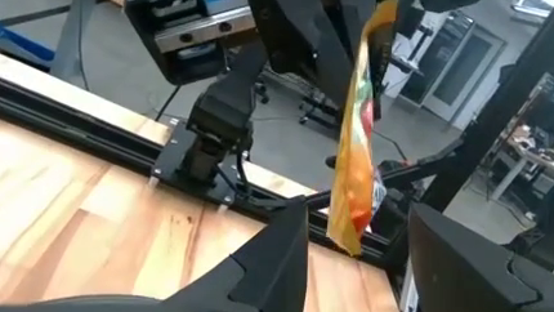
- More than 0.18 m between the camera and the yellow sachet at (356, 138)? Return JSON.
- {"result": false}
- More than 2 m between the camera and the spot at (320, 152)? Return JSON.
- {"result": true}
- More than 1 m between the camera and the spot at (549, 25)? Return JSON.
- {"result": false}
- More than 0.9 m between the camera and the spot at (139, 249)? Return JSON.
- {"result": false}
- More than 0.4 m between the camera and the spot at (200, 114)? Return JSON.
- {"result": true}
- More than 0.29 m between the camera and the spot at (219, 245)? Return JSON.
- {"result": true}
